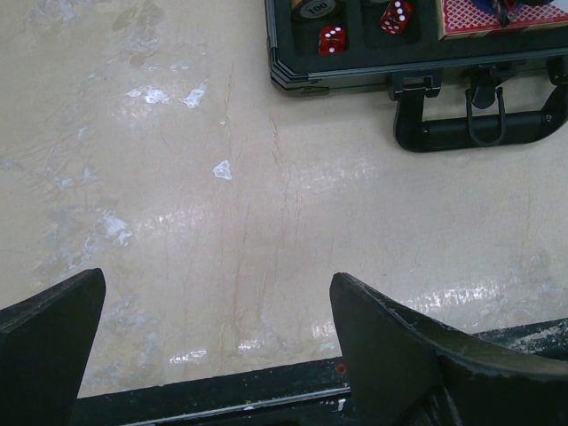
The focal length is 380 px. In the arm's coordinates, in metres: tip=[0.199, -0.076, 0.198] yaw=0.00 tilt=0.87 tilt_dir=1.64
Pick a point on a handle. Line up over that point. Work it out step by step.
Handle: at (522, 128)
Going straight down, the gripper lands at: (242, 249)
Gap right in the picture ≈ 0.224 m
Gap up in the picture ≈ 0.101 m
Picture right, in the arm's axes = (cos(yaw), sin(yaw)) = (cos(0.00), sin(0.00)) = (1.000, 0.000)
Picture up, in the arm's axes = (-sin(yaw), cos(yaw)) = (0.000, 1.000)
Move = gap right * picture right + gap up * picture up = 0.224 * (1.000, 0.000) + 0.101 * (0.000, 1.000) = (0.224, 0.101) m
Goal = tip + move = (0.199, -0.076) + (0.224, 0.101) = (0.423, 0.025) m
Length of the move = sqrt(0.224^2 + 0.101^2) = 0.246 m
Lined up before the move (within 0.02 m)? 0.246 >= 0.02, so no
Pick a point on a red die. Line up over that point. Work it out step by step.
Red die: at (396, 19)
Going straight down, the gripper lands at: (242, 249)
Gap right in the picture ≈ 0.117 m
Gap up in the picture ≈ 0.177 m
Picture right, in the arm's axes = (cos(yaw), sin(yaw)) = (cos(0.00), sin(0.00)) = (1.000, 0.000)
Picture up, in the arm's axes = (-sin(yaw), cos(yaw)) = (0.000, 1.000)
Move = gap right * picture right + gap up * picture up = 0.117 * (1.000, 0.000) + 0.177 * (0.000, 1.000) = (0.117, 0.177) m
Goal = tip + move = (0.199, -0.076) + (0.117, 0.177) = (0.316, 0.101) m
Length of the move = sqrt(0.117^2 + 0.177^2) = 0.212 m
Lined up before the move (within 0.02 m)? 0.212 >= 0.02, so no
